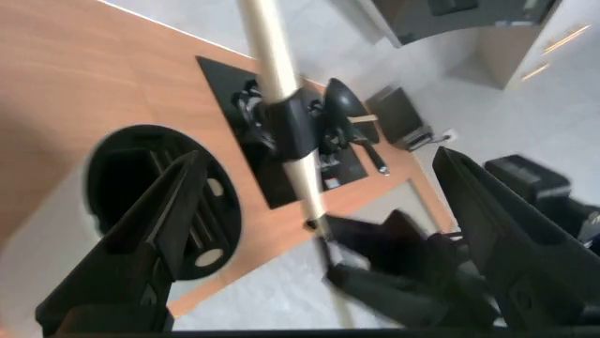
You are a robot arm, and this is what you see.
**Checking: how far is the surface at (479, 147) from my camera right now (centimeters)? Leave out the unit.**
191.6

**What's the length of the vector from the surface at (479, 147) to the surface at (245, 137) (centimeters)? Leave out the unit.**
173.3

**What's the camera depth reading for the surface at (245, 137) (centimeters)? Leave out the unit.**
74.9

**How long would a straight line from the surface at (84, 208) to the surface at (100, 22) be (centimeters)? Leave out the unit.**
51.2

**between the surface at (493, 56) and the surface at (100, 22) which is further from camera**
surface at (493, 56)

**Assess if the surface at (84, 208) is at a larger distance from the camera than the surface at (138, 48). (yes/no)**
no

**So how far away from us is the surface at (523, 73) in this picture (centimeters)? Leave out the unit.**
157.8

